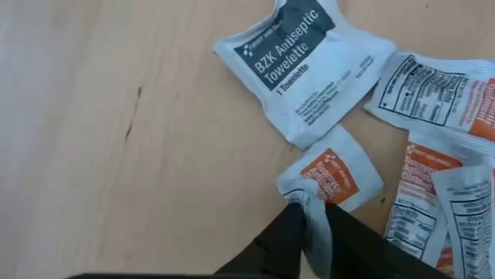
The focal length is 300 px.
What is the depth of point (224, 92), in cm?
11.3
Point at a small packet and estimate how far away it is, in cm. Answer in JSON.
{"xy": [463, 184], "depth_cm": 10.1}
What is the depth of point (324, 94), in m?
0.107
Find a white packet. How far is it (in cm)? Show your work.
Location: (307, 62)
Endpoints: (258, 97), (350, 24)
Size in pixels = √((350 − 258)² + (97 − 24)²) = 117 px
True size ≈ 4.4 cm
Distance = focal length × true size / size in pixels = 300 × 4.4 / 117 = 11.3 cm
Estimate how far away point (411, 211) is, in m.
0.103
